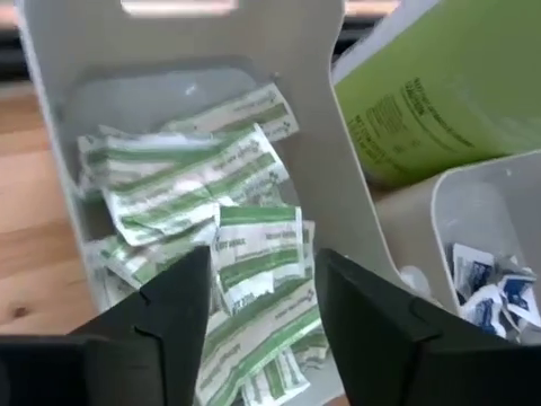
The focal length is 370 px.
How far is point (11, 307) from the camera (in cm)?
16.7
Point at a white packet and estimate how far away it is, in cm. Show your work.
Pixel: (158, 204)
Edges: (114, 223), (274, 151)
Span in pixels = sqrt((274 - 114)^2 + (223 - 151)^2) = 175 px
Real span: about 8.5 cm
Depth = focal length * real span / span in pixels = 370 * 8.5 / 175 = 18.0 cm
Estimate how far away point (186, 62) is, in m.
0.20
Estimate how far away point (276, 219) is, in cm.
17.5
